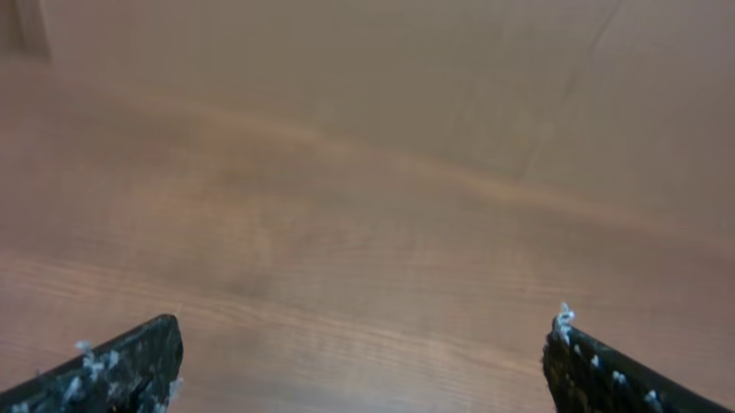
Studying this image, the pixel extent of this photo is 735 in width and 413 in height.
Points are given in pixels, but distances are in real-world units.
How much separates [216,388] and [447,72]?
524 mm

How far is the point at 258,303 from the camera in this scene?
0.342 metres

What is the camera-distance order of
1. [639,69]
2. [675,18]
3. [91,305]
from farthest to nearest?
[639,69] > [675,18] > [91,305]

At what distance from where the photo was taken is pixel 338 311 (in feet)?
1.168

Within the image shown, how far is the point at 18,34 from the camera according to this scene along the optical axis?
591 mm

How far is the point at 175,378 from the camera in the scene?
94mm

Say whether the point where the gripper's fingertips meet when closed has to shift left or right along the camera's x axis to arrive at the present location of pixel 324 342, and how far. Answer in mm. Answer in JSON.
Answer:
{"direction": "left", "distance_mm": 38}

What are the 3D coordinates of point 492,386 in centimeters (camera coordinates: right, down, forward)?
(11.1, 16.1, 33.4)

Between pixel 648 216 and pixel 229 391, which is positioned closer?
pixel 229 391

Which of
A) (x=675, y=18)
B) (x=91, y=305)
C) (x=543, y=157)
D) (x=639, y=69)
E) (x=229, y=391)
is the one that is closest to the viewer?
(x=229, y=391)

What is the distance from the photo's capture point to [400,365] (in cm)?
32.7

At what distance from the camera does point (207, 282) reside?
1.130 ft

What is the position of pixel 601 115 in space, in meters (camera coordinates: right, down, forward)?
(0.385, -0.152, 0.613)

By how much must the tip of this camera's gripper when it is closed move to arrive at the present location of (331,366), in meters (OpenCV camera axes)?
(-0.030, 0.100, 0.216)

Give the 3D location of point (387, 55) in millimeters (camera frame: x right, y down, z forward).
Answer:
(30, -235, 578)

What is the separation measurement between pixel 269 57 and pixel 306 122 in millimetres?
116

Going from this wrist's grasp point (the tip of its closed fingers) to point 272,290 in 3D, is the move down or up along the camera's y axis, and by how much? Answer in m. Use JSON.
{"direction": "down", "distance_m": 0.046}

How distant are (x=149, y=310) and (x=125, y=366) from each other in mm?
277

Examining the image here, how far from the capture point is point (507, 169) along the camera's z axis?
68.0 cm

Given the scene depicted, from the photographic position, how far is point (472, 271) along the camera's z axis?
44.8cm

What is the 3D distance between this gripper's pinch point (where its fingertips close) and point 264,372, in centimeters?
23.6

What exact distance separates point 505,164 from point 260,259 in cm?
48.3

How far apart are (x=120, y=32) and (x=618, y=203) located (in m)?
0.910

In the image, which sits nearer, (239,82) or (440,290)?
(440,290)

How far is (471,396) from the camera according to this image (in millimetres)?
321

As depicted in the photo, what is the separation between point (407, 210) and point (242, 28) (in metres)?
0.373

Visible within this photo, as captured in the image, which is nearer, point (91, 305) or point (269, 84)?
point (91, 305)
